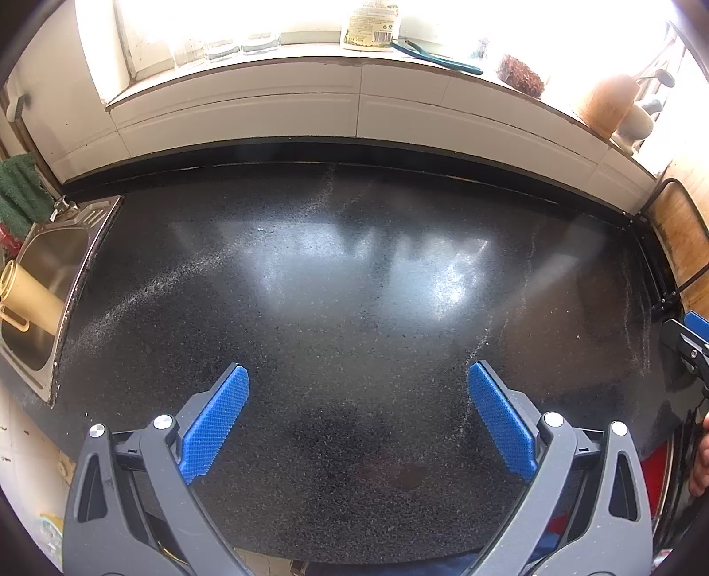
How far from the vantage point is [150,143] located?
337 mm

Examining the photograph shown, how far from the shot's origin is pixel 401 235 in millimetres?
334

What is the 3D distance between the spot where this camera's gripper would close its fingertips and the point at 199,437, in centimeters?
8.2

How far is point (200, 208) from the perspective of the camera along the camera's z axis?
0.34 metres

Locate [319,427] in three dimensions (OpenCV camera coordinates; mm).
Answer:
(-33, 128, 228)

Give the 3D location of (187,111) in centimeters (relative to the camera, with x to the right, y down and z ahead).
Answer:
(-26.4, -27.7, 29.9)

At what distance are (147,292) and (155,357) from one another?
90mm

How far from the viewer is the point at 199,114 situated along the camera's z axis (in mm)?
308

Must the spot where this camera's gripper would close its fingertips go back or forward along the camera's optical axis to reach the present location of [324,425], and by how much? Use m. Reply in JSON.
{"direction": "forward", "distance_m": 0.099}

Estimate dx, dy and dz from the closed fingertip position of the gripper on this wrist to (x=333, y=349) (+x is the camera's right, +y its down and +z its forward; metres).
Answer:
(-0.022, 0.025, 0.133)

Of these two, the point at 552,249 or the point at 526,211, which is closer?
the point at 552,249

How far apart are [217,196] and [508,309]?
42.9 centimetres

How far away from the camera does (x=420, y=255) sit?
0.32 metres

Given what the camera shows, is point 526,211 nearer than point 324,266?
No

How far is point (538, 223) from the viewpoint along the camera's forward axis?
14.62 inches

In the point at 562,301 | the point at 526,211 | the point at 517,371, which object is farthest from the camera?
the point at 526,211

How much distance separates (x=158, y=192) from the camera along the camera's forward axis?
1.175ft

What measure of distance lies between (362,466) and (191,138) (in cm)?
52.0

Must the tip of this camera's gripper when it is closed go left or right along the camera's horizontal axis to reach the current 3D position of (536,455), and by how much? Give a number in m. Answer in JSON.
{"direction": "right", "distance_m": 0.053}

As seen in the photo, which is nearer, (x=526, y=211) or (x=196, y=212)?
(x=196, y=212)

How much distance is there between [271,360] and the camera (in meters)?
0.25

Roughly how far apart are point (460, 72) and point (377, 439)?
1.435ft

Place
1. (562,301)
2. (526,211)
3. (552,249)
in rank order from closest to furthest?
(562,301)
(552,249)
(526,211)

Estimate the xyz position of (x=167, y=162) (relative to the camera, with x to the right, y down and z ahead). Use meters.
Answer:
(-0.339, -0.227, 0.367)

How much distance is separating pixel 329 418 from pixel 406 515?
0.13 meters

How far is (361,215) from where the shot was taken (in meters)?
0.34

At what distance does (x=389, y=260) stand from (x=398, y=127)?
0.679ft
